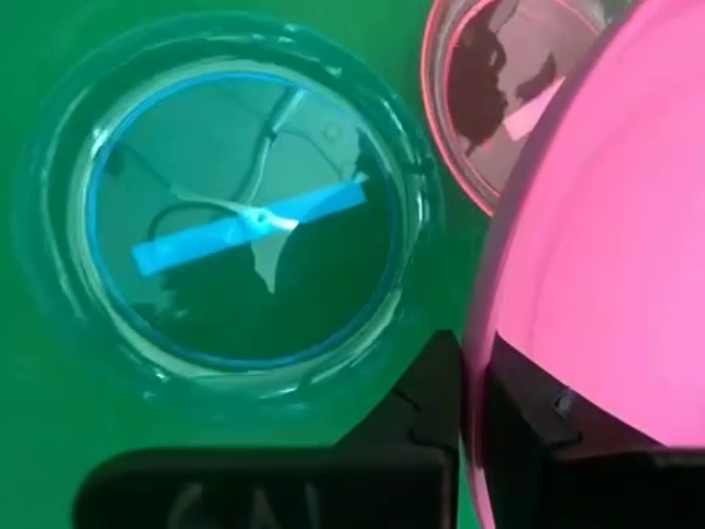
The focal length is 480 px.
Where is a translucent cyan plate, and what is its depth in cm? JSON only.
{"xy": [231, 222], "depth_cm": 19.1}
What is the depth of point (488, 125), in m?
0.24
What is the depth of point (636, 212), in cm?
13.1
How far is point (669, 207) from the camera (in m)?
0.14
